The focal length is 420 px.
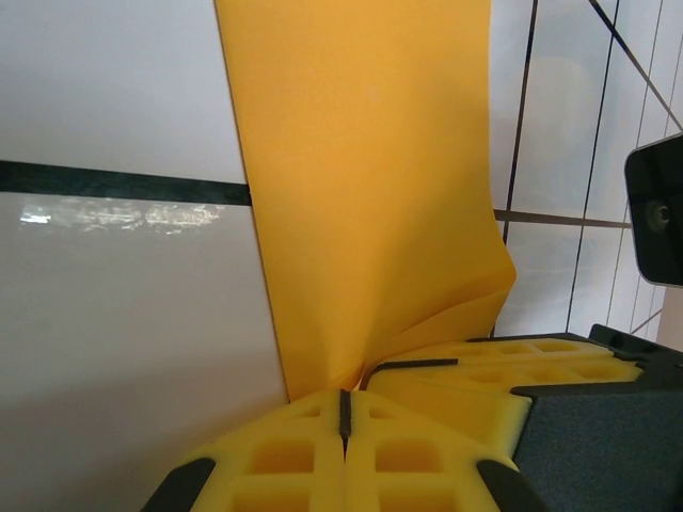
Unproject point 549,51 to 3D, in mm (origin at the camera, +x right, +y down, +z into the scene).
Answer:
(83, -82, 165)

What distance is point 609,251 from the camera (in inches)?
11.24

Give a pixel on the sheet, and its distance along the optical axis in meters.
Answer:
(364, 193), 0.101 meters

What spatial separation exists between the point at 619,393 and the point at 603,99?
20.1 centimetres

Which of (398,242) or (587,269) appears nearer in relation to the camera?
(398,242)

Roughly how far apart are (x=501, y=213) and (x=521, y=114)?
0.038 m

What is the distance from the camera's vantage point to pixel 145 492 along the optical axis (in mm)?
74

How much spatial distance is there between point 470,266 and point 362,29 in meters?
0.081

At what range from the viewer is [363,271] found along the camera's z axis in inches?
4.12

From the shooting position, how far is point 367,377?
0.111m

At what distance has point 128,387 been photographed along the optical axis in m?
0.069

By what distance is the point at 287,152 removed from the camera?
8.4 centimetres

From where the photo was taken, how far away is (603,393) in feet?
0.271

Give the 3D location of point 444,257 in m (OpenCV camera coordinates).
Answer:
(0.032, 0.000, 0.130)

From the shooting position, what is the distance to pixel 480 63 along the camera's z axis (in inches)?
5.11

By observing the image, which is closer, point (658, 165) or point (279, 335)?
point (279, 335)

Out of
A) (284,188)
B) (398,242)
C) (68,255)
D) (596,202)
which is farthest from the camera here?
(596,202)

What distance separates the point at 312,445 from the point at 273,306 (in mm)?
29
